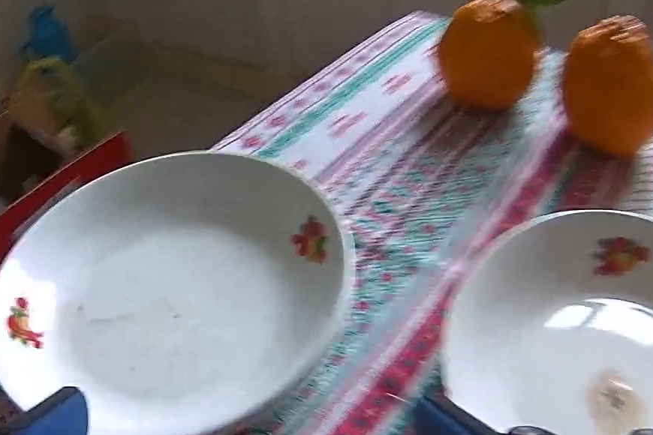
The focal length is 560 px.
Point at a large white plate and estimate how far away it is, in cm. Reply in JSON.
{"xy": [182, 290], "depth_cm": 29.9}
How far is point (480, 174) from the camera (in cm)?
33.0
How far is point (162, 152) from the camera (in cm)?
143.0
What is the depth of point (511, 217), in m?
0.301
